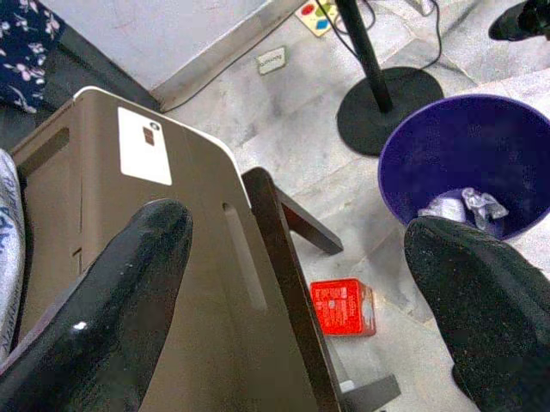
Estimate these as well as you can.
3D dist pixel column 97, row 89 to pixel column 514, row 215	73.0 centimetres
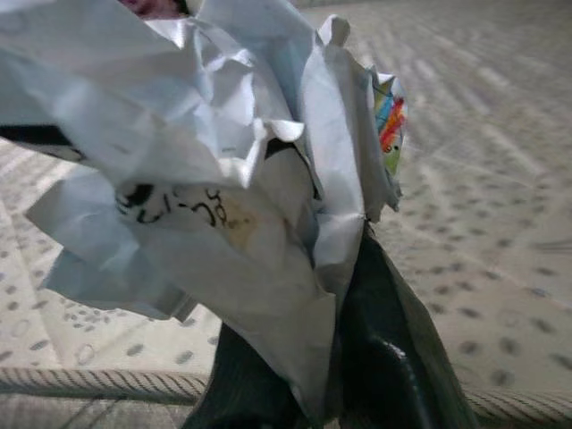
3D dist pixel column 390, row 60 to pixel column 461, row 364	52.5 centimetres
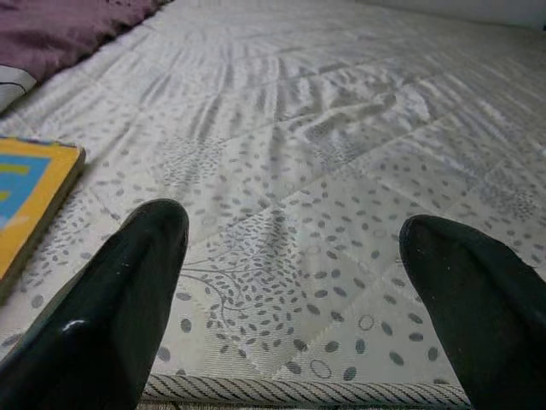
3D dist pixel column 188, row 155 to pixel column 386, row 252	18.6 centimetres
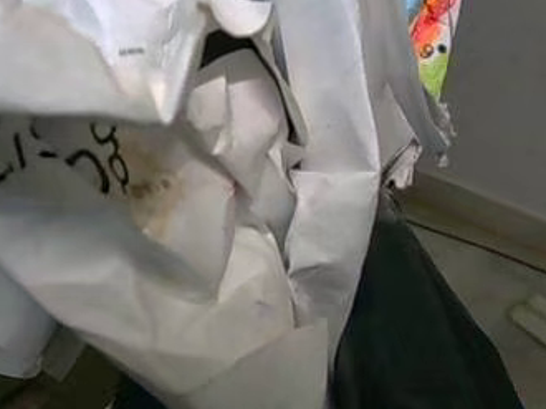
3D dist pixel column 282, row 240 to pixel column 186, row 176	1.2 centimetres
